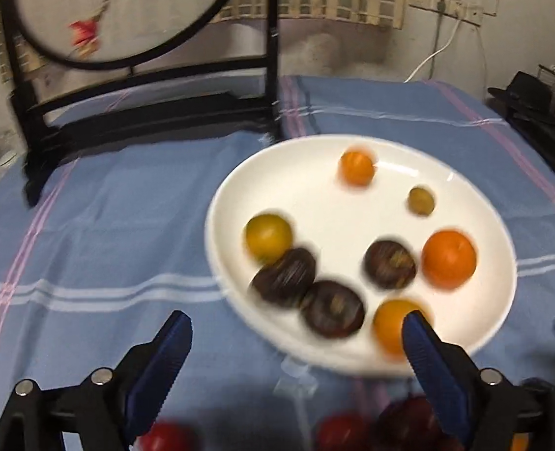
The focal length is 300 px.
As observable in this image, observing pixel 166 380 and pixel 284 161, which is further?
pixel 284 161

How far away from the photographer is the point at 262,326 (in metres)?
0.16

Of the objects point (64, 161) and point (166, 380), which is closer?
point (166, 380)

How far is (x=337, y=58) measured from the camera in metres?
0.94

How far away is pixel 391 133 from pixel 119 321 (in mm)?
401

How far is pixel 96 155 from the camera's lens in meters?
0.36

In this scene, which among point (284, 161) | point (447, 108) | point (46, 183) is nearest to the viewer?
point (284, 161)

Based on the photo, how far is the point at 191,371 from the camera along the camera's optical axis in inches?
6.72

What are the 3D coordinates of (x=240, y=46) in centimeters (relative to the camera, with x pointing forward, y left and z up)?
(88.2, 13.3, 59.7)

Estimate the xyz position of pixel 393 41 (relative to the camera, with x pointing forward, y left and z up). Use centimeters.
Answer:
(88.2, -40.4, 66.9)

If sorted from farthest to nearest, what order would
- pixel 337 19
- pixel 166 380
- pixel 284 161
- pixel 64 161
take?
pixel 337 19 > pixel 64 161 > pixel 284 161 > pixel 166 380

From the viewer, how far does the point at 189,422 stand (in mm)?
147

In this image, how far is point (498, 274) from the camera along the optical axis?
0.19m

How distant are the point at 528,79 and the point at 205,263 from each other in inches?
49.30

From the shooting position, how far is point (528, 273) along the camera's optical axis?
217 mm

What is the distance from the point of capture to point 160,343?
0.291 feet

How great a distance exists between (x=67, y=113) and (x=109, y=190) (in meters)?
0.35

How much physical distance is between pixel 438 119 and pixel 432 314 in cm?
38.5

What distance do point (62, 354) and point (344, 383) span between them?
0.20 m

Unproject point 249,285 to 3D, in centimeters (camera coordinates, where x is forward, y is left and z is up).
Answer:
(19.3, 1.8, -3.9)

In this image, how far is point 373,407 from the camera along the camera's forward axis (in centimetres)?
15.2

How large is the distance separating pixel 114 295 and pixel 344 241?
0.637ft

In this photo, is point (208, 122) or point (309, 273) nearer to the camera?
point (309, 273)
